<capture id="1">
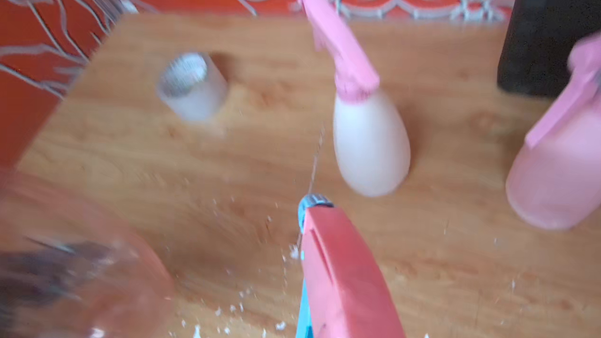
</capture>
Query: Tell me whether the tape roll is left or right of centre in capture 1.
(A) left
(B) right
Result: A
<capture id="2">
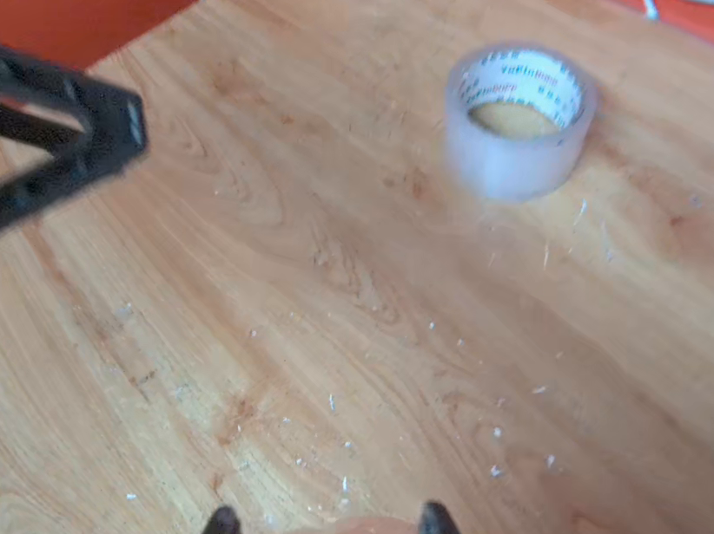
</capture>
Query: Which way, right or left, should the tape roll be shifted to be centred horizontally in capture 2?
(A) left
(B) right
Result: A
